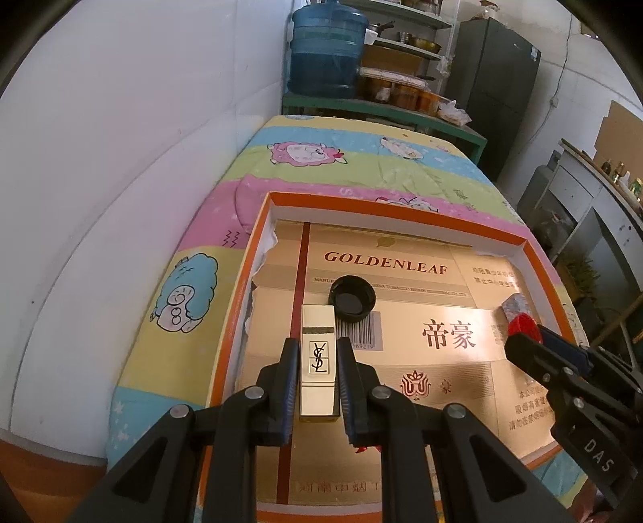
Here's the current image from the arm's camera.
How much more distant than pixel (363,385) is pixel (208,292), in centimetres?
8.6 cm

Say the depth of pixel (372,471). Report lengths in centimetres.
10.5 cm

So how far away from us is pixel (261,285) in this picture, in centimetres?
17.0 cm

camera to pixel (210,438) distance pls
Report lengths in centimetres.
6.3 cm

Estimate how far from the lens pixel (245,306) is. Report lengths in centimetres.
15.3 cm

